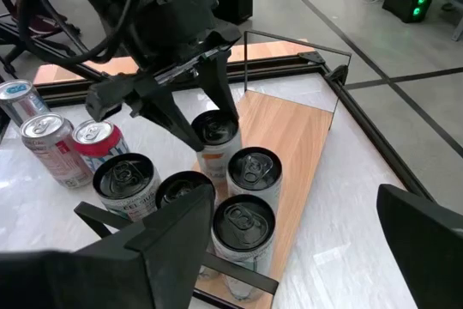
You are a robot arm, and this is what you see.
Input: Operator check: the black-topped can at pixel (127, 178) left or right of TCP?
Output: left
Input: Robot, how far forward along the gripper's pointing direction is the black-topped can at pixel (127, 178) from your fingertips? In inches, please. Leave out the unit.
Output: 5.6
Input: Is the separation between the silver can at pixel (46, 129) and the tool tip below 10 inches? Write 1 for yes and 0 for no.
Output: 0
